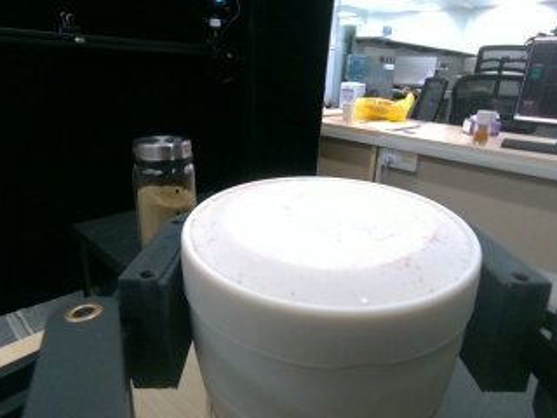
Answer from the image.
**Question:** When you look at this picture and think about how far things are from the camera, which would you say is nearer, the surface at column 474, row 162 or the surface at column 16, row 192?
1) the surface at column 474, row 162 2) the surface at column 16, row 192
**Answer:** 2

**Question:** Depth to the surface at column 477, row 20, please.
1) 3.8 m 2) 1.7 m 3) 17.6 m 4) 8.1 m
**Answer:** 1

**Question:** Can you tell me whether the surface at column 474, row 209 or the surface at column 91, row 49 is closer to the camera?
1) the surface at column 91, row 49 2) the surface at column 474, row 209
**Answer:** 1

